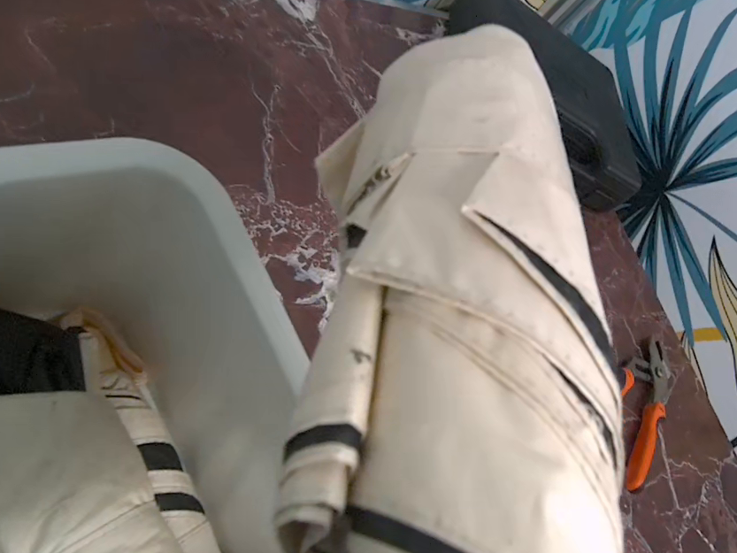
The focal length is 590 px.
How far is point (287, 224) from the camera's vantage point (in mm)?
436

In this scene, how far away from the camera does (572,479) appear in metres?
0.081

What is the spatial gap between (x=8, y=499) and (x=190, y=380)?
0.079 m

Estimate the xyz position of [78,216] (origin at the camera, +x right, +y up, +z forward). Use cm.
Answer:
(-9.9, 2.0, 22.8)

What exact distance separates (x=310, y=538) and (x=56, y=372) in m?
0.176

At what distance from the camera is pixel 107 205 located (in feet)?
0.757

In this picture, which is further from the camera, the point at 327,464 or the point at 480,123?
the point at 480,123

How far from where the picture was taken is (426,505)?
79 mm

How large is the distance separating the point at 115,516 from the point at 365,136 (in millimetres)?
151

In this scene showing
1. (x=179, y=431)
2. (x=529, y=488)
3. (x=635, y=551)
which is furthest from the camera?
(x=635, y=551)

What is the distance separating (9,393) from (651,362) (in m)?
0.580

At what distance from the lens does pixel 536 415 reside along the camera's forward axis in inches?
3.36

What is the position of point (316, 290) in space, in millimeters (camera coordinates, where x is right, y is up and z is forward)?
(-32, -9, 424)

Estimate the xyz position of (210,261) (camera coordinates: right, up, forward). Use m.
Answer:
(-0.057, 0.005, 0.235)

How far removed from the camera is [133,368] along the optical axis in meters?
0.287

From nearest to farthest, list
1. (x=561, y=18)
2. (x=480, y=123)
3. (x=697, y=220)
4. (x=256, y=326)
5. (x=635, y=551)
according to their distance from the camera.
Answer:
(x=480, y=123) → (x=256, y=326) → (x=635, y=551) → (x=697, y=220) → (x=561, y=18)

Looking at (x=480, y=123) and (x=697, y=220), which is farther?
(x=697, y=220)

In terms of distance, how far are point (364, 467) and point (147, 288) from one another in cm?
20.2

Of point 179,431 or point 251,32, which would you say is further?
point 251,32

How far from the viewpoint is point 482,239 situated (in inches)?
4.05

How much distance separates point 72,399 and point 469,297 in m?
0.178

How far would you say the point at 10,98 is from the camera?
0.370m

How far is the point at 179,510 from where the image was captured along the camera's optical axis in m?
0.262
